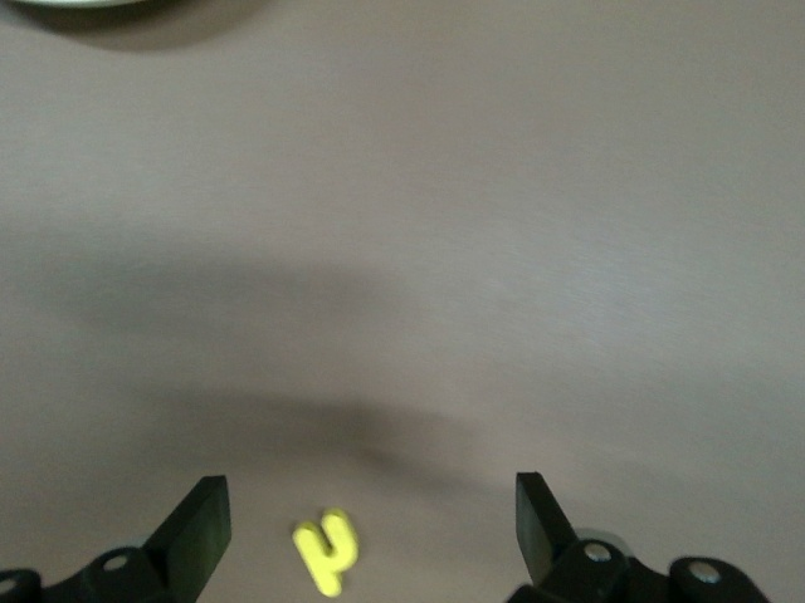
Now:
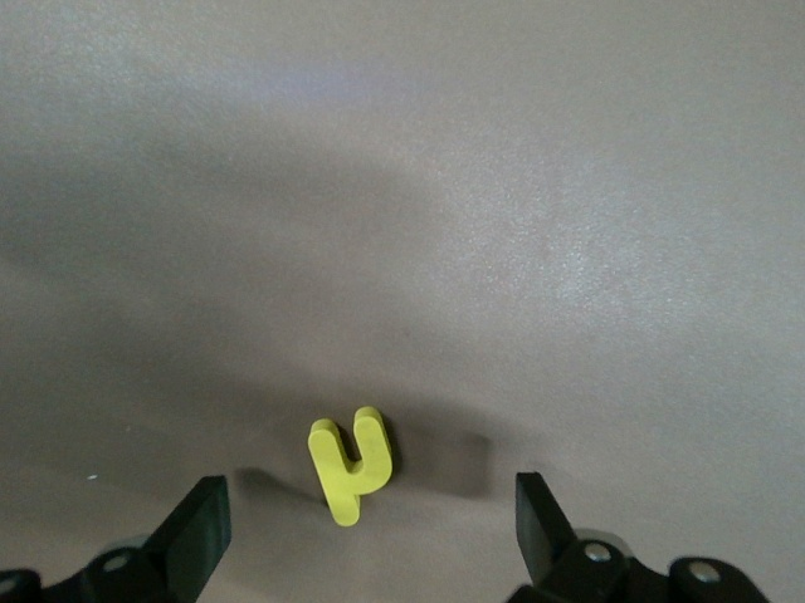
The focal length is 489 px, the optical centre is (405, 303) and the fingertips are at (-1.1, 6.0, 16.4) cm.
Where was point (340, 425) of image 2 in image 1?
[316, 523]
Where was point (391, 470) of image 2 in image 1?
[359, 550]
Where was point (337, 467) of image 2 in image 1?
[318, 554]
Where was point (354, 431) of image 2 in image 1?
[325, 526]
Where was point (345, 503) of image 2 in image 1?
[328, 579]
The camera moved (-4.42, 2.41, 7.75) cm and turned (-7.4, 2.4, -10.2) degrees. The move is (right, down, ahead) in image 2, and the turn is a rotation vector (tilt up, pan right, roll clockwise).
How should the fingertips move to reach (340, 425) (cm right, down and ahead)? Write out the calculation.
Same point in image 1: (316, 523)
Lens distortion: small
Corrected for the turn = (316, 523) rotated by (7.4, -2.4, 10.2) degrees = (268, 433)
Disparity in x = 268 - 340 = -72 px
Pixels from centre = 268 - 405 = -137 px
Depth = (focal length * move right - pixels from centre * move ahead) / disparity = (489 * (-4.42) - (-137) * 7.75) / (-72) = (-2161.38 - (-1061.75)) / (-72) = -1099.63 / (-72) = 15.3 cm
Right of the camera = (x - centre x) * depth / focal length = (340 - 405) * 15.3 / 489 = -2.0 cm
Down from the camera = (y - centre y) * depth / focal length = (425 - 303) * 15.3 / 489 = 3.8 cm
From the fingertips = (right, down, depth) - fingertips = (-2.0, 3.8, 15.3) - (-1.1, 6.0, 16.4) = (-0.9, -2.2, -1.1) cm
Between the fingers? no
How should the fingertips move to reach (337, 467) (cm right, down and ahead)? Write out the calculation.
Same point in image 1: (318, 554)
Lens distortion: small
Corrected for the turn = (318, 554) rotated by (7.4, -2.4, 10.2) degrees = (266, 461)
Disparity in x = 266 - 337 = -71 px
Pixels from centre = 266 - 405 = -139 px
Depth = (focal length * move right - pixels from centre * move ahead) / disparity = (489 * (-4.42) - (-139) * 7.75) / (-71) = (-2161.38 - (-1077.25)) / (-71) = -1084.13 / (-71) = 15.3 cm
Right of the camera = (x - centre x) * depth / focal length = (337 - 405) * 15.3 / 489 = -2.1 cm
Down from the camera = (y - centre y) * depth / focal length = (467 - 303) * 15.3 / 489 = 5.1 cm
From the fingertips = (right, down, depth) - fingertips = (-2.1, 5.1, 15.3) - (-1.1, 6.0, 16.4) = (-1.0, -0.9, -1.1) cm
Between the fingers? yes
